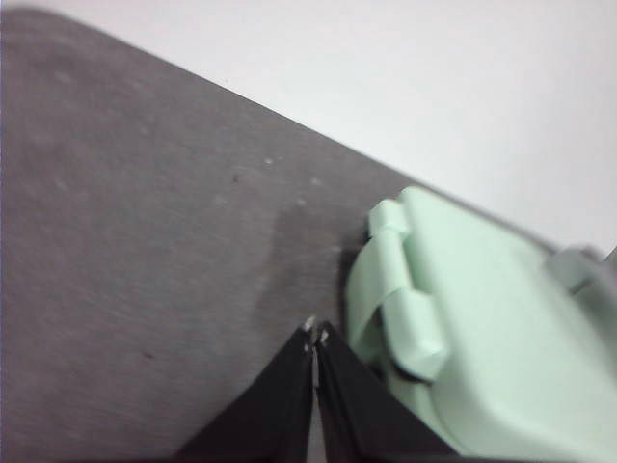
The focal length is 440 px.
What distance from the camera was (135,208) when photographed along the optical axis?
13.46 inches

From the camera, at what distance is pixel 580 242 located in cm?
82.2

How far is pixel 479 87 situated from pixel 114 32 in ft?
1.80

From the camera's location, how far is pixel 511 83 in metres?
0.67

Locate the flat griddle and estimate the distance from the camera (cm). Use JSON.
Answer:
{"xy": [483, 339], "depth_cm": 24.3}

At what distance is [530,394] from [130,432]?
0.20 meters

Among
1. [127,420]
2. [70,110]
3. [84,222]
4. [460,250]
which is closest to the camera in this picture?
[127,420]

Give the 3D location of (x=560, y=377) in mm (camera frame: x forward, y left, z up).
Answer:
(248, -138, -82)

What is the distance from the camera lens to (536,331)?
279mm

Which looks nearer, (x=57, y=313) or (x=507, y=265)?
(x=57, y=313)

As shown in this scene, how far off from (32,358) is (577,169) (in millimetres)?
804

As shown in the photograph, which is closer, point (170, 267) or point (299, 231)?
point (170, 267)

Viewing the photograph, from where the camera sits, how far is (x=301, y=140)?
640mm

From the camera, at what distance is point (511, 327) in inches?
10.58

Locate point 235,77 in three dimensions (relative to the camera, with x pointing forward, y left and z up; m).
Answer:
(0.670, 0.122, 0.236)

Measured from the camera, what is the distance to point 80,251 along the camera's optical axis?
282 millimetres

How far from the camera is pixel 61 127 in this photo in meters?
0.39

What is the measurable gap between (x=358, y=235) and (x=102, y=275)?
0.27 meters
